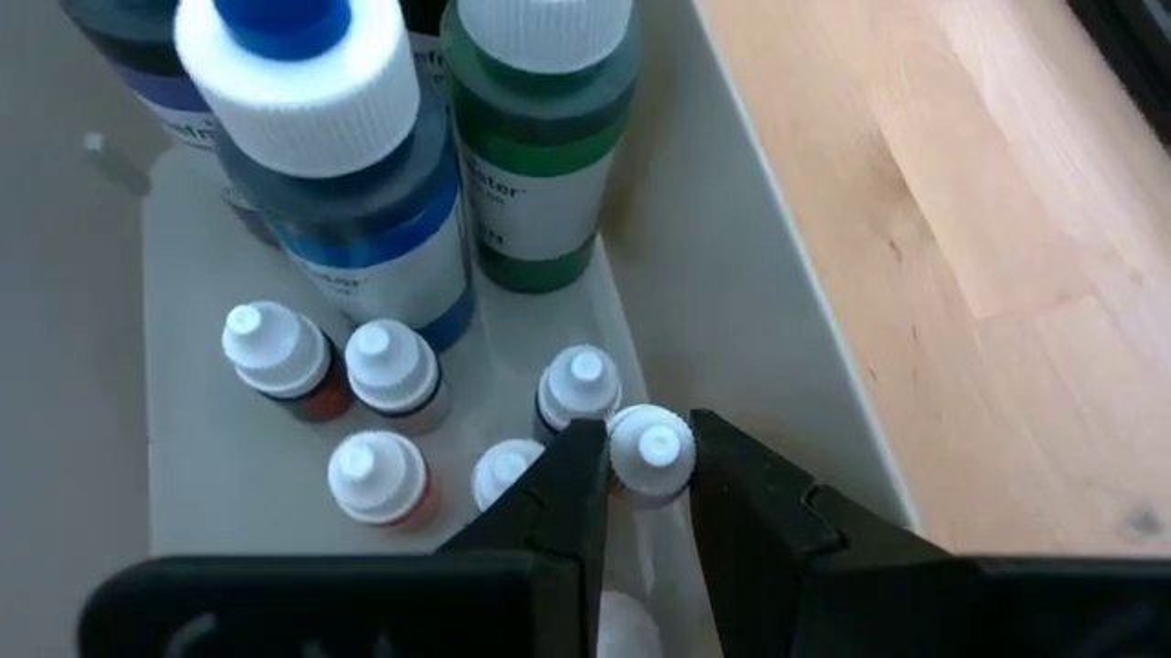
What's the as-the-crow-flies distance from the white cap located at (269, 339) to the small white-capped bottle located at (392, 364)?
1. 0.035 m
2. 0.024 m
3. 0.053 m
2
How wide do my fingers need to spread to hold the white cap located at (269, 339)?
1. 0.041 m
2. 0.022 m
2
